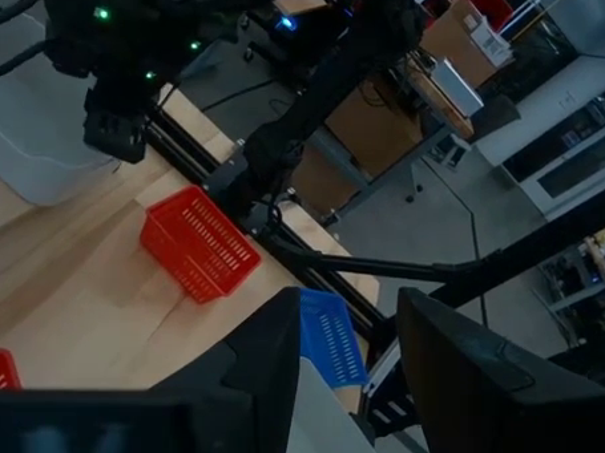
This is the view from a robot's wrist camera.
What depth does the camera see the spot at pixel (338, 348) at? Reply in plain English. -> The estimated depth of the spot at pixel (338, 348) from the camera is 2.3 feet.
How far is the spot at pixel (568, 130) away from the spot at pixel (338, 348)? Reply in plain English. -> The segment joining the spot at pixel (568, 130) and the spot at pixel (338, 348) has a length of 18.0 feet.
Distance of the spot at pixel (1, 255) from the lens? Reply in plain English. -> In this image, the depth of the spot at pixel (1, 255) is roughly 1.5 feet.
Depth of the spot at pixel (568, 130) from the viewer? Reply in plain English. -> The scene depth at the spot at pixel (568, 130) is 16.4 feet.
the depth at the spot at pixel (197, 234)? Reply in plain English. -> The camera sees the spot at pixel (197, 234) at a depth of 2.1 feet.
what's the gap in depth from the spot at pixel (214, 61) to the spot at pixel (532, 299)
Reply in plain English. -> The additional distance from the camera to the spot at pixel (532, 299), beyond the spot at pixel (214, 61), is 5.6 feet.
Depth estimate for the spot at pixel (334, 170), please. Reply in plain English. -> The scene depth at the spot at pixel (334, 170) is 8.6 feet.
